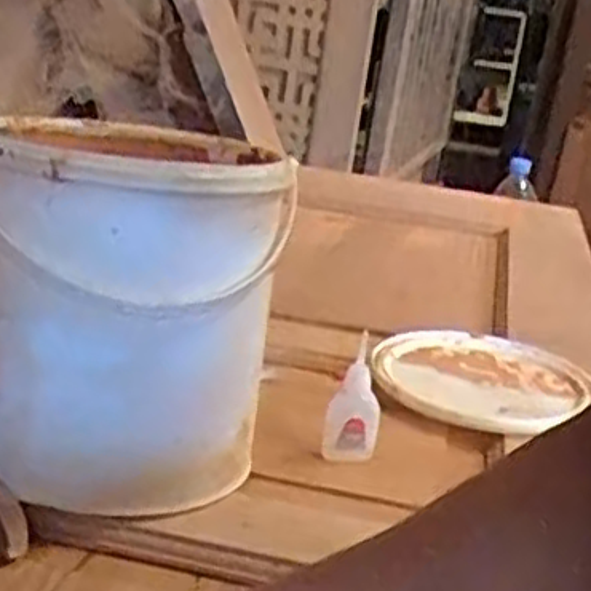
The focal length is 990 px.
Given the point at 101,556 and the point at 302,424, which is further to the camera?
the point at 302,424

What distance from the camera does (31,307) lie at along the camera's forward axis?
19.55 inches

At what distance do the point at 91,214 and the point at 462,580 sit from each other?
0.836 ft

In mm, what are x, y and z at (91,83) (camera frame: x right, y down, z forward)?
(-402, -416, 1983)

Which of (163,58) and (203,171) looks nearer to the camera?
(203,171)

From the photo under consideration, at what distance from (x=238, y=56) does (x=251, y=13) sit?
0.12 metres

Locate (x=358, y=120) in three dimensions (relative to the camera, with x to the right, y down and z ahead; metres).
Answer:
(0.130, -0.360, 2.078)

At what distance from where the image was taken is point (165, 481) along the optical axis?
531mm

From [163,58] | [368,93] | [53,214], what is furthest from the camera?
[368,93]

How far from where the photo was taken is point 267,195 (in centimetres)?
52.7

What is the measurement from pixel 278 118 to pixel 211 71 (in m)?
0.21

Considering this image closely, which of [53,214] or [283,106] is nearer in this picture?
[53,214]

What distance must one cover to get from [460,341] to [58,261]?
43.7cm

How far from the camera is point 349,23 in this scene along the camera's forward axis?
2017 millimetres

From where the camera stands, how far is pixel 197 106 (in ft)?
6.59

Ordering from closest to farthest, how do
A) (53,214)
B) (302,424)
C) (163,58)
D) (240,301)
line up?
(53,214) < (240,301) < (302,424) < (163,58)

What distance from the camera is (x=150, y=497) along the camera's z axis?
0.53 m

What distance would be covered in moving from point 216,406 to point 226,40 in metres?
1.47

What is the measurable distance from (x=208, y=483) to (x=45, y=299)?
0.14 m

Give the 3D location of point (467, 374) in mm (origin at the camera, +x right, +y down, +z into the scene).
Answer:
(138, 64, 796)

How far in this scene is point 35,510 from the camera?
1.669 feet

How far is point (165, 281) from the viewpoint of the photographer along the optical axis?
48.8 centimetres

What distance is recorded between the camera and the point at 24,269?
0.49 m
